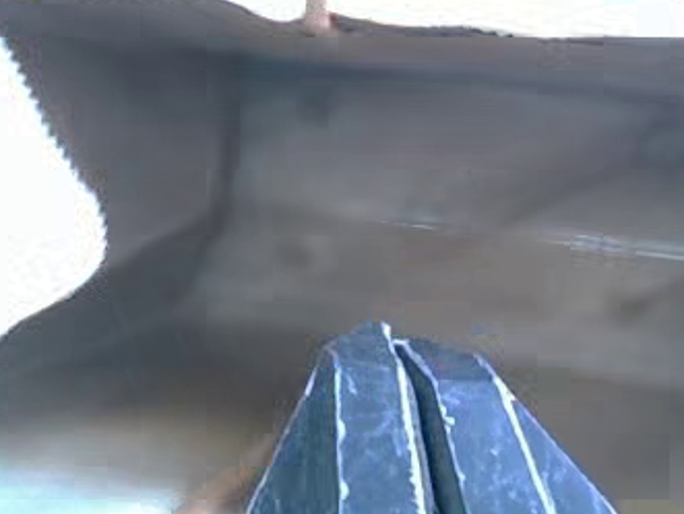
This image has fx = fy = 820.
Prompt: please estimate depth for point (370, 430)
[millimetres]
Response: 67

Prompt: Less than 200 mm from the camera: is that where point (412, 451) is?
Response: yes

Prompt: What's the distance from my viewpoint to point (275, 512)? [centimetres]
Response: 6.7

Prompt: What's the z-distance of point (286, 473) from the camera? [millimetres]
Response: 69

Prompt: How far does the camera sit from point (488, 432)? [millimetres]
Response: 72

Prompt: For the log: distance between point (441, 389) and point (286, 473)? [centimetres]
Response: 1.7

